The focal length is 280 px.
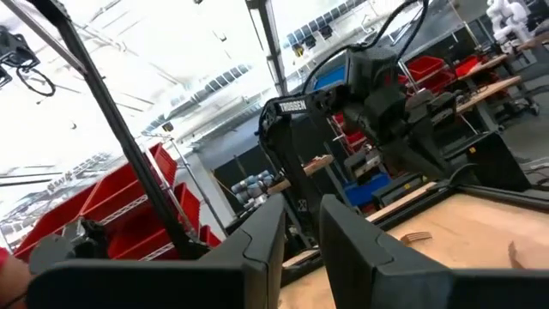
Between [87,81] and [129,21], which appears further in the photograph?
[129,21]

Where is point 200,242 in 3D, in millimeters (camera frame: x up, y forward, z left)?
(-244, 785, 213)

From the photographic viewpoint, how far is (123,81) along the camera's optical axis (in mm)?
3421

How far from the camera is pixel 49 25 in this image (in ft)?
2.689

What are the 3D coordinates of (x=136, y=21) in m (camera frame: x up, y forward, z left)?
(1.368, 2.777, 1.401)

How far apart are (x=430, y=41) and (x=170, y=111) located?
4213 millimetres

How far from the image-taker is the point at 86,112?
335.4 centimetres

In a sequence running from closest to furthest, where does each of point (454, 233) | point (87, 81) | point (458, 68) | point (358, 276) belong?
point (358, 276) < point (454, 233) < point (87, 81) < point (458, 68)

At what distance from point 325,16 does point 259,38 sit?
6.418 feet

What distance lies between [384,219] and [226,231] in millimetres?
2178

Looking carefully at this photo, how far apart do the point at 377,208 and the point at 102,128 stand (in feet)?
11.862

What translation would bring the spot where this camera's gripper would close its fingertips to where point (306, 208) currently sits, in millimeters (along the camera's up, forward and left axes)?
(-114, 604, -70)

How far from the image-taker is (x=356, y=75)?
42.9 cm

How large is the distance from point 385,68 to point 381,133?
0.315 feet

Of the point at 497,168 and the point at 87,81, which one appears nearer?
the point at 87,81

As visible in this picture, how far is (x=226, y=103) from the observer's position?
15.464ft

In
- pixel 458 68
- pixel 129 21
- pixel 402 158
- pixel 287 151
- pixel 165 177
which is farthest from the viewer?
pixel 458 68

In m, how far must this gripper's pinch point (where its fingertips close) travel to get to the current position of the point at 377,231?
0.039

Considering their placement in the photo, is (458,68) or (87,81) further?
(458,68)

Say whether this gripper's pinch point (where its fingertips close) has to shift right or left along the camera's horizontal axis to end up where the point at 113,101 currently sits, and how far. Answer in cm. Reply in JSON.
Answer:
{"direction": "left", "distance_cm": 49.0}

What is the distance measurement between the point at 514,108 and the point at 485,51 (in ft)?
2.944

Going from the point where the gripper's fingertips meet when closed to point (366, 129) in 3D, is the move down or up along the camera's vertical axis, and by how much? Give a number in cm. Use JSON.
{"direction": "up", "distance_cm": 6.1}

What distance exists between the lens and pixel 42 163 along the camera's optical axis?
11.867 ft

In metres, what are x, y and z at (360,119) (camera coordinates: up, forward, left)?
(0.059, 0.442, -0.136)

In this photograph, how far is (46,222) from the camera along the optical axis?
1942 mm

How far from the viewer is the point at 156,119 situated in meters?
4.207

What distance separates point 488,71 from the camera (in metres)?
3.538
